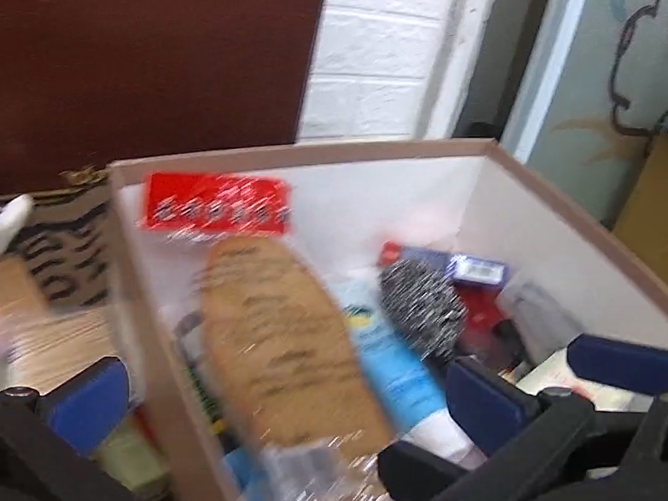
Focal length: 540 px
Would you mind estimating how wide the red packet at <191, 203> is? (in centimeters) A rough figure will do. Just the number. 4
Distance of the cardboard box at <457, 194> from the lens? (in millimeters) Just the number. 427
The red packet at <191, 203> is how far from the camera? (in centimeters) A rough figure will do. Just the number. 31
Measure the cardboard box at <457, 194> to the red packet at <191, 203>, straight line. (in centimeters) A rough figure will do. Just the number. 23
